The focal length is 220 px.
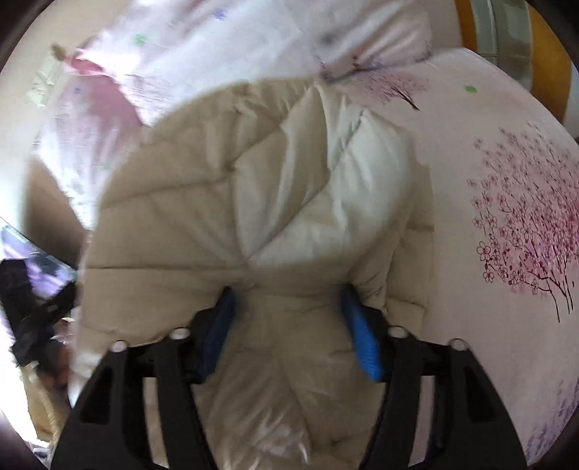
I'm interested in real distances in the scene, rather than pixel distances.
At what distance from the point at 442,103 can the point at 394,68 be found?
0.446 ft

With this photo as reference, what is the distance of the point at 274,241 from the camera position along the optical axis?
118mm

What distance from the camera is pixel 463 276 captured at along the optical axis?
0.357 feet

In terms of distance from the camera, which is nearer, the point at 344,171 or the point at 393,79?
the point at 344,171

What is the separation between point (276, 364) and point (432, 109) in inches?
10.48

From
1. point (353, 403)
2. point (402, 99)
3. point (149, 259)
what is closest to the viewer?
point (353, 403)

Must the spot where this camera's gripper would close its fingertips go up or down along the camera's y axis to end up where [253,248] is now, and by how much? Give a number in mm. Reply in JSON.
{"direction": "up", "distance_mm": 30}

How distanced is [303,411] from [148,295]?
0.366 ft

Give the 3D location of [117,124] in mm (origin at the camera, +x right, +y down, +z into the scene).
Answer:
(-347, -231, 312)

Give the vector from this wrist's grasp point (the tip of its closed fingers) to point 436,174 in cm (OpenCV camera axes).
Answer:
(11.4, -8.5, 1.1)

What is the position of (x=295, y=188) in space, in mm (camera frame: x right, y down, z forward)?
(4, -25, 115)

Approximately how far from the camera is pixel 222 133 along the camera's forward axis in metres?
0.126

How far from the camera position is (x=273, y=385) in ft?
0.330

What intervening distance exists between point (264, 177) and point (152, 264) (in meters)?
0.086

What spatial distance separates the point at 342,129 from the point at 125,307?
16.8 cm

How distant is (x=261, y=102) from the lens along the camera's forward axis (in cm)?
12.7

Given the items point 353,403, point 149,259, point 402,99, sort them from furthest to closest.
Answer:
point 402,99
point 149,259
point 353,403

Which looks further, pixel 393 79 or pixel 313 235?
pixel 393 79

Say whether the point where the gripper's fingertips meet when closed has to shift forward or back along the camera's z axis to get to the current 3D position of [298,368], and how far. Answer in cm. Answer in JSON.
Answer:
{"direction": "back", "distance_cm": 2.5}

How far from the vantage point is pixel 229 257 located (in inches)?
4.77

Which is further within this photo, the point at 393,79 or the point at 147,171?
the point at 393,79

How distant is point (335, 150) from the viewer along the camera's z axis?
0.116 m

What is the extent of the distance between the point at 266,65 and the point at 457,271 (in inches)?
12.68

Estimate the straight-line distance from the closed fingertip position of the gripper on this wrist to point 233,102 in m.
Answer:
0.135

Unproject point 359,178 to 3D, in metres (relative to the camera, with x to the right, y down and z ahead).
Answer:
(0.037, -0.030, 0.107)

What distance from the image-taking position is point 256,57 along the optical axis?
23.0 centimetres

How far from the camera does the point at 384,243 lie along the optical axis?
11.2cm
